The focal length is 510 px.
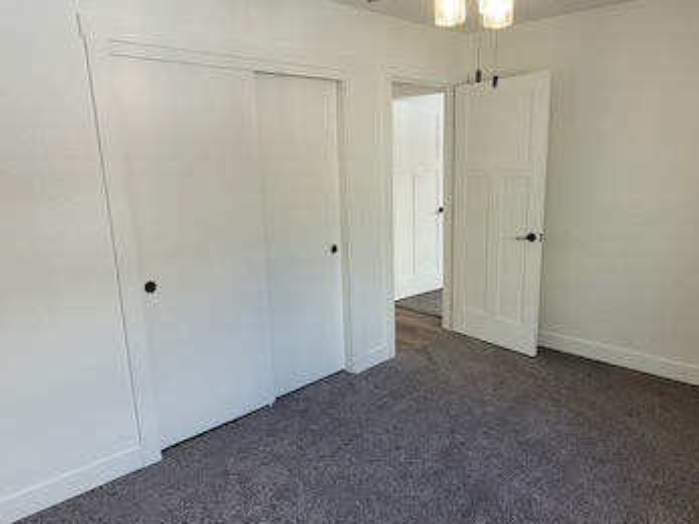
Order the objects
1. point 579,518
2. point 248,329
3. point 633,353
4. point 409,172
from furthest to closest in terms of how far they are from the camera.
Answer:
1. point 409,172
2. point 633,353
3. point 248,329
4. point 579,518

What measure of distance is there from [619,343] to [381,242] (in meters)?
1.70

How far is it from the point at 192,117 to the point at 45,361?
1.21 metres

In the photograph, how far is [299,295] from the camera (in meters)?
3.02

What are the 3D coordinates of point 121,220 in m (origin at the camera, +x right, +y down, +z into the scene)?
(-0.96, -0.18, 2.14)

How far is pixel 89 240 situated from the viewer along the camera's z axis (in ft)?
6.79

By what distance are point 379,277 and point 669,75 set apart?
2044 mm

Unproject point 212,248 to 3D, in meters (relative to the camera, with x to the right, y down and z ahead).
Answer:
(-0.68, -0.07, 2.53)

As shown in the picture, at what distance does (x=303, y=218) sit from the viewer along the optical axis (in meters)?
2.94

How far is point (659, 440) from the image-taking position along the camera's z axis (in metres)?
2.44

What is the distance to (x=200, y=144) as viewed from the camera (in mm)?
2390

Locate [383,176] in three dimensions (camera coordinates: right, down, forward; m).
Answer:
(0.22, -0.55, 3.20)

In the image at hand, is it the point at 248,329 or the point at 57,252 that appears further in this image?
the point at 248,329

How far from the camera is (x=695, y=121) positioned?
9.13ft

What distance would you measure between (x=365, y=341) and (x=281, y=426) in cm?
87

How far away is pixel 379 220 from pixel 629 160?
1564 millimetres

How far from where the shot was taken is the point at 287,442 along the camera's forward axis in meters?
2.54

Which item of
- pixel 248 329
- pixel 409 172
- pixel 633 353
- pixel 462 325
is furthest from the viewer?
pixel 409 172

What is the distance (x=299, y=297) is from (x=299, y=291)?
0.04 m

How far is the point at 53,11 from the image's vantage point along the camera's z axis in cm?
187

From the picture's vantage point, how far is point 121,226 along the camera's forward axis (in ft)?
7.03

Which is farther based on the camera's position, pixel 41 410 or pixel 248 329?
pixel 248 329
